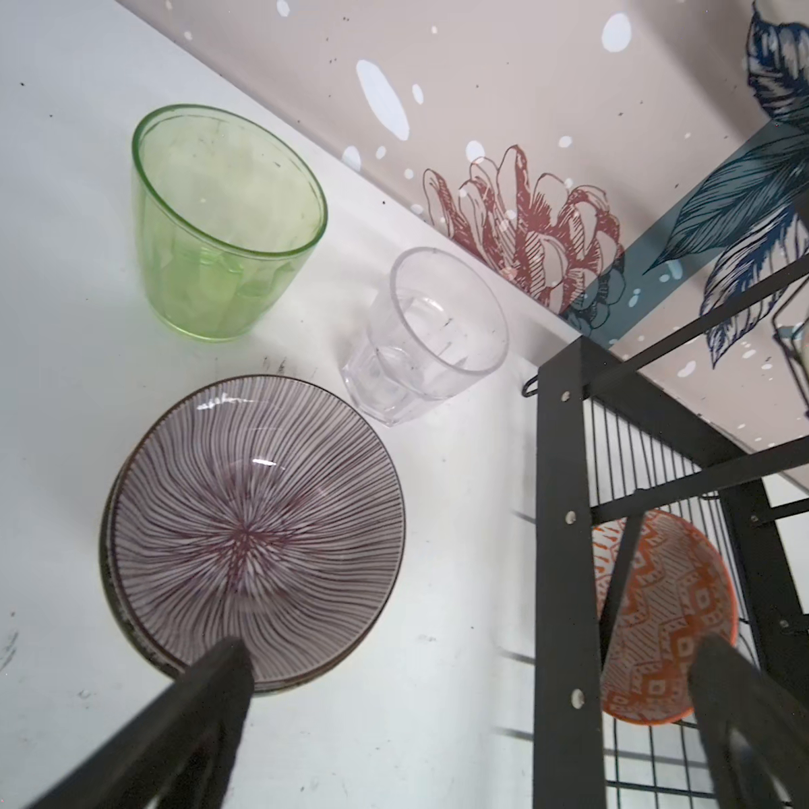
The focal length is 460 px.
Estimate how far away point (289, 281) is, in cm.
23.9
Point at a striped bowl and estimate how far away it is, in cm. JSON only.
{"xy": [255, 534], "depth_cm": 21.7}
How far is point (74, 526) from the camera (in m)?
0.20
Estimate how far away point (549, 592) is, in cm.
28.6
